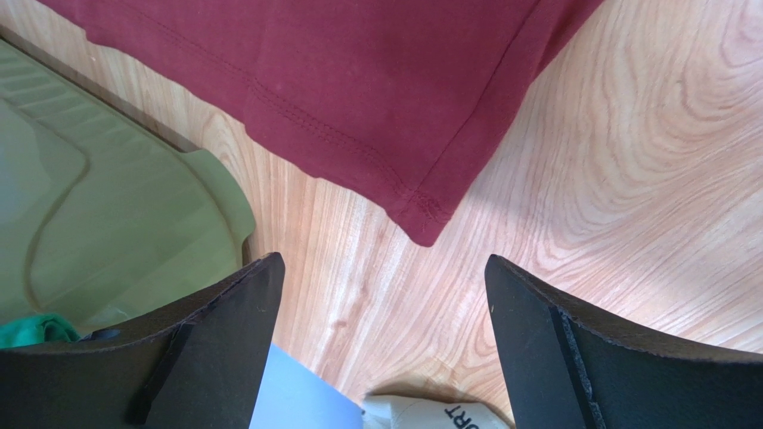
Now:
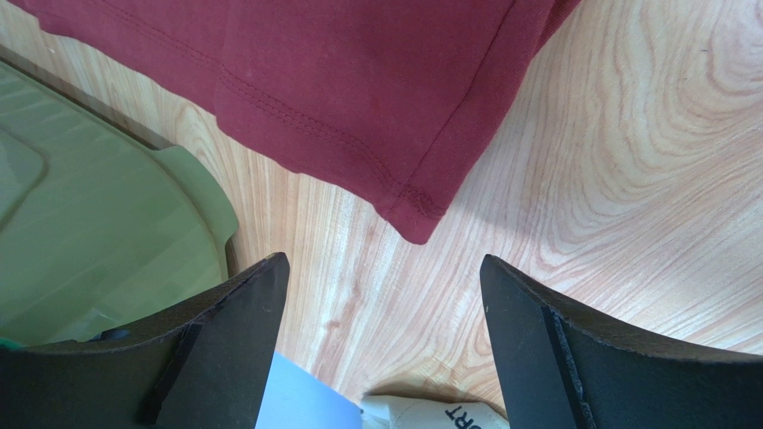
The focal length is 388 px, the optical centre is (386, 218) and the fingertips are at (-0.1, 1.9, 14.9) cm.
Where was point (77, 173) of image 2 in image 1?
[114, 171]
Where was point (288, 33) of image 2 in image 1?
[316, 52]
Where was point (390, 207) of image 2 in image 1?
[401, 211]
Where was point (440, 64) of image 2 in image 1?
[450, 85]
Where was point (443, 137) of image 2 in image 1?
[451, 149]
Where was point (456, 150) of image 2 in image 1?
[463, 161]
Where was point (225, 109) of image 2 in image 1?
[254, 117]
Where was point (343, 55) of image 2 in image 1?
[365, 74]
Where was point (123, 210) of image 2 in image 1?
[153, 207]
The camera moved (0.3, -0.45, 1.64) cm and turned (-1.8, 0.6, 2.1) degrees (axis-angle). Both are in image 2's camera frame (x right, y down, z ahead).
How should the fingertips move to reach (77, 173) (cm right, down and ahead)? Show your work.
In image 1: (114, 171)
Lens distortion: small
With the camera's turn undone = (114, 171) rotated by (1.8, -0.6, -2.1) degrees = (105, 168)
Parallax in x = 105 - 77 = 28 px
Pixels from centre = 105 - 386 = -281 px
Depth = (focal length * move right - pixels from centre * move ahead) / parallax = (388 * 0.3 - (-281) * 1.64) / 28 = (116.4 - (-460.84)) / 28 = 577.24 / 28 = 20.6 cm
Right of the camera: about -16.6 cm
Down from the camera: about -2.4 cm
Offset = (right, down, depth) - fingertips = (-16.6, -2.4, 20.6) - (-0.1, 1.9, 14.9) = (-16.5, -4.3, 5.7) cm
Would the fingertips close on that exact spot? no
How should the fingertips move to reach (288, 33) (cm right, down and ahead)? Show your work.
In image 1: (316, 52)
Lens distortion: small
With the camera's turn undone = (316, 52) rotated by (1.8, -0.6, -2.1) degrees = (304, 40)
Parallax in x = 304 - 288 = 16 px
Pixels from centre = 304 - 386 = -82 px
Depth = (focal length * move right - pixels from centre * move ahead) / parallax = (388 * 0.3 - (-82) * 1.64) / 16 = (116.4 - (-134.48)) / 16 = 250.88 / 16 = 15.7 cm
Right of the camera = (x - centre x) * depth / focal length = (288 - 386) * 15.7 / 388 = -4.0 cm
Down from the camera = (y - centre y) * depth / focal length = (33 - 218) * 15.7 / 388 = -7.5 cm
Offset = (right, down, depth) - fingertips = (-4.0, -7.5, 15.7) - (-0.1, 1.9, 14.9) = (-3.9, -9.4, 0.8) cm
Would the fingertips close on that exact spot? no
